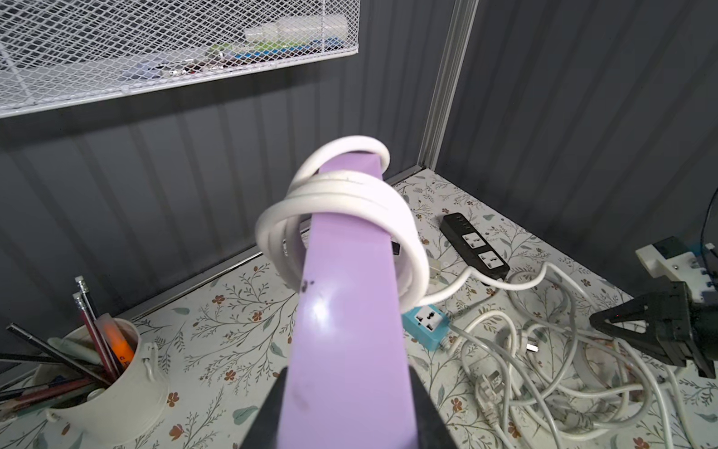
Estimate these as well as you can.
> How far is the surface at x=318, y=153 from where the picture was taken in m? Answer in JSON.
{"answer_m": 0.154}
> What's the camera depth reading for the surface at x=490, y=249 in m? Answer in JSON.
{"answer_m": 0.609}
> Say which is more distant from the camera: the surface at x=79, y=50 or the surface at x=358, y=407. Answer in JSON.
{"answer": "surface at x=79, y=50"}
